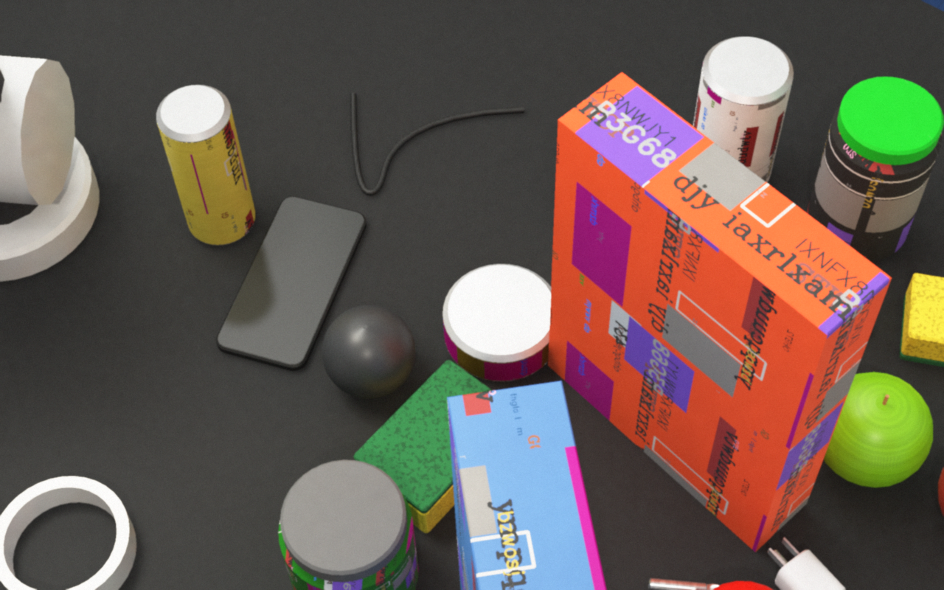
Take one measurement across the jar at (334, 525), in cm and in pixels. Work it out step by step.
Real size ~ 8.3 cm
Endpoints: (279, 525), (412, 525)
Apparent size = 412 - 279 = 133 px
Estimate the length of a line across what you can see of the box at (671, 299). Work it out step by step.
Real size ~ 21.7 cm
Endpoints: (554, 209), (835, 424)
Apparent size = sqrt((835 - 554)**2 + (424 - 209)**2) = 354 px
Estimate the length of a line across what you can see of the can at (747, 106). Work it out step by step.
Real size ~ 6.5 cm
Endpoints: (697, 95), (784, 115)
Apparent size = sqrt((784 - 697)**2 + (115 - 95)**2) = 89 px
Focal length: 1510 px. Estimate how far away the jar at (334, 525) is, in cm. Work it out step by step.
Distance = focal length * real size / apparent size = 1510 * 8.3 / 133 = 94.2 cm
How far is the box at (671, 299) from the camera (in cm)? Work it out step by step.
Distance = focal length * real size / apparent size = 1510 * 21.7 / 354 = 92.6 cm
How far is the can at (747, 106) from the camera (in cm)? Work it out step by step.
Distance = focal length * real size / apparent size = 1510 * 6.5 / 89 = 110.3 cm
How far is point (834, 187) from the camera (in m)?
1.100
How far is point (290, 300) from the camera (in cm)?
113.6
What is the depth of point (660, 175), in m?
0.851
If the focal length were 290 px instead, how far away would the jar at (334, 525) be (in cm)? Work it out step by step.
Distance = focal length * real size / apparent size = 290 * 8.3 / 133 = 18.1 cm
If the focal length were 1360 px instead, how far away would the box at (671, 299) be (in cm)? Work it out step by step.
Distance = focal length * real size / apparent size = 1360 * 21.7 / 354 = 83.4 cm
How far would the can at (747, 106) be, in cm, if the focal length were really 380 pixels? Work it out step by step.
Distance = focal length * real size / apparent size = 380 * 6.5 / 89 = 27.8 cm
